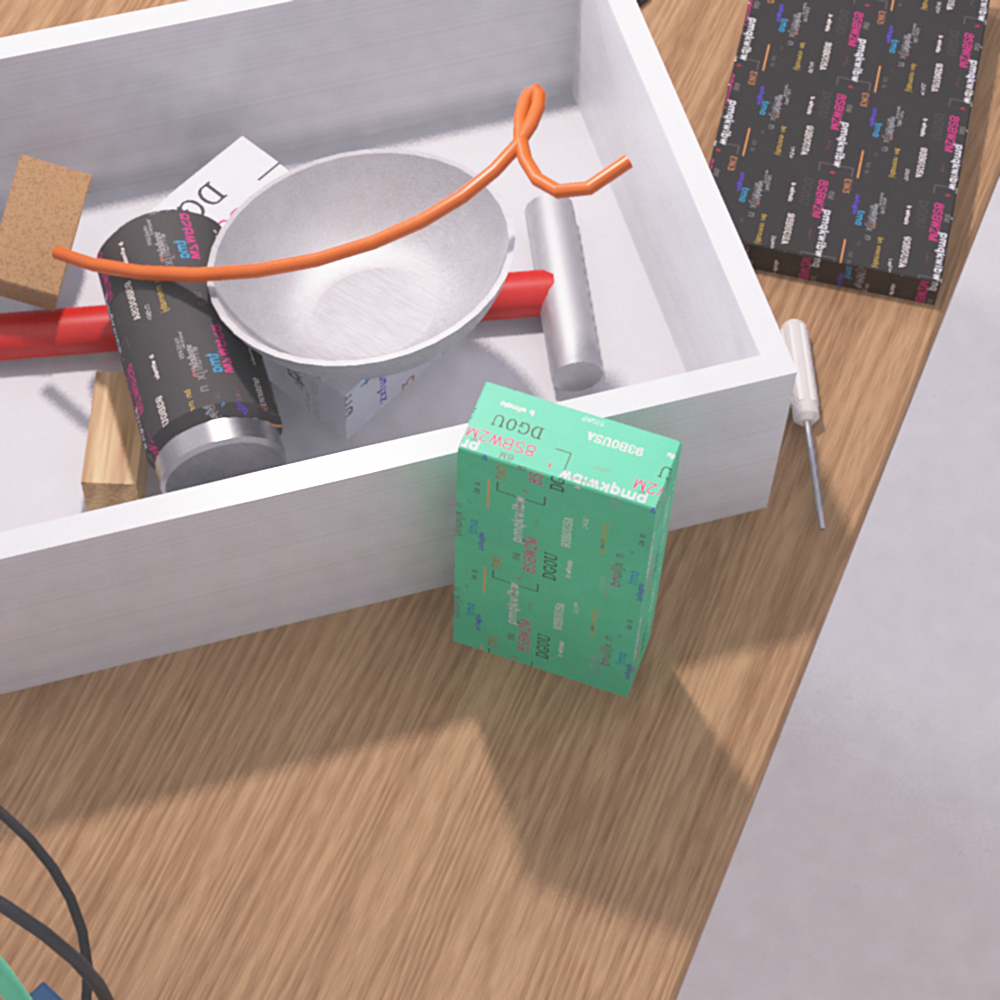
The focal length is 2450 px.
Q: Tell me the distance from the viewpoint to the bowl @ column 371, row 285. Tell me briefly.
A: Looks like 1.21 metres.
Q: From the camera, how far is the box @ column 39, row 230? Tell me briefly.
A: 1.24 metres or so.
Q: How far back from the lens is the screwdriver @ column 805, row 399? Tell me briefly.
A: Approximately 1.26 metres.
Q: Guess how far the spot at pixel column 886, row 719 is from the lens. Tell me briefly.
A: Its depth is about 1.93 metres.
